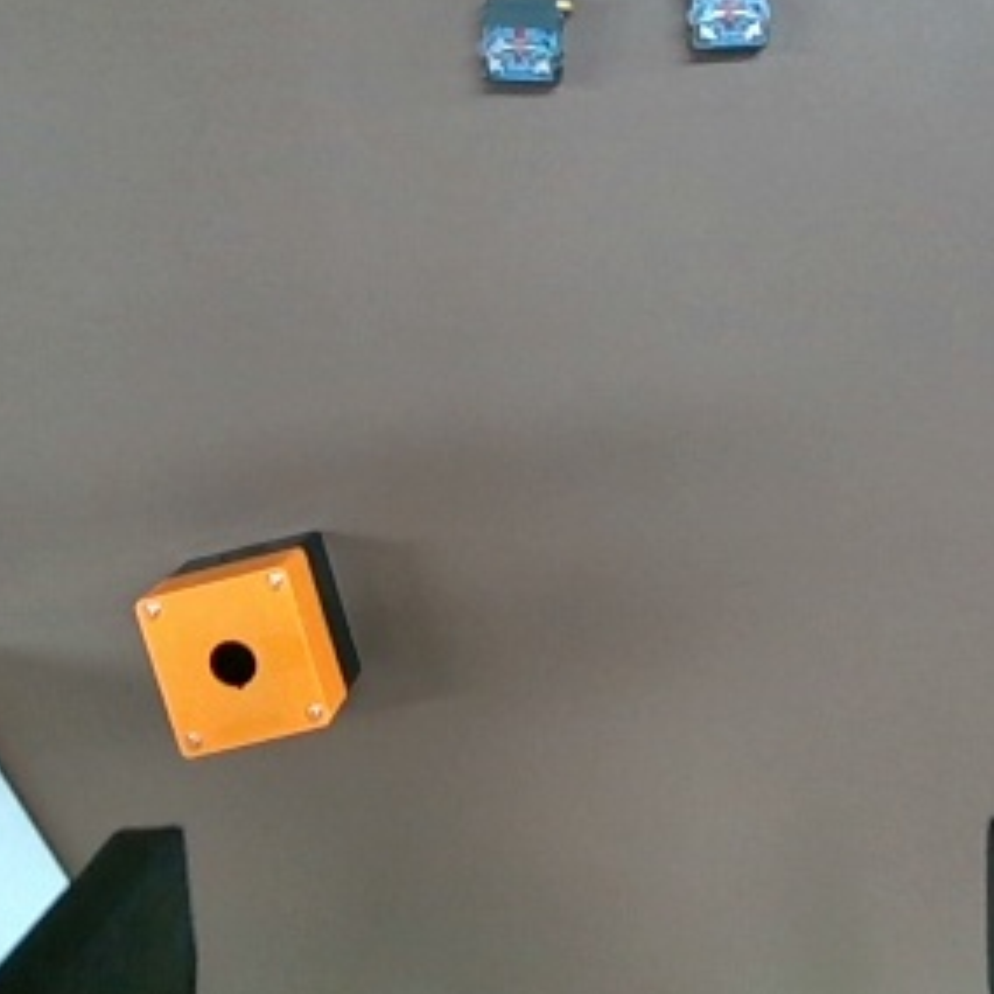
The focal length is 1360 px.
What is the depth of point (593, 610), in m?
0.675
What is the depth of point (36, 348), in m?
0.656
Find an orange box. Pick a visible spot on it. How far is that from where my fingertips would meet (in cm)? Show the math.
Where the fingertips would meet: at (590, 845), depth ≈ 16.4 cm
Orange box: at (246, 635), depth ≈ 61.1 cm
Forward = object depth − fingertip depth = 61.1 − 16.4 = 44.7 cm
Right of the fingertips ≈ -18.5 cm
Down from the fingertips ≈ 6.8 cm
Distance = √(forward² + right² + down²) = √(44.7² + (-18.5)² + 6.8²) = 48.9 cm
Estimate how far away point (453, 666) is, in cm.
68.0
